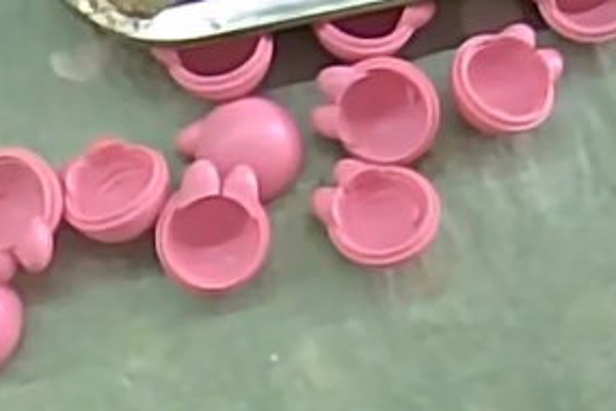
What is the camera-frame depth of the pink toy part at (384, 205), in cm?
33.5
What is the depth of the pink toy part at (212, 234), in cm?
33.2
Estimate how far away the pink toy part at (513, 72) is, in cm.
34.5
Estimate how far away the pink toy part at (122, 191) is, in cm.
33.5
